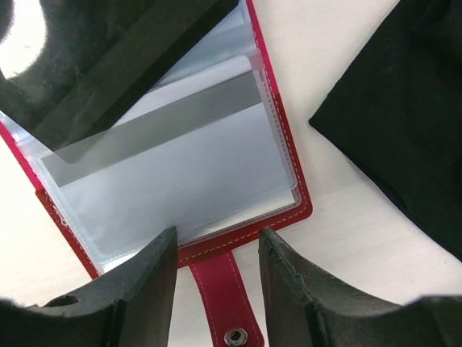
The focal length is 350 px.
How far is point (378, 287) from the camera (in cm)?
19.0
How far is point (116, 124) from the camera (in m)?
0.126
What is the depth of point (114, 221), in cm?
13.8
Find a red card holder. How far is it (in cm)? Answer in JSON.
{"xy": [240, 210], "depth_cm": 14.4}
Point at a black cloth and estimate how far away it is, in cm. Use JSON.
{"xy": [439, 113], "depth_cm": 14.7}
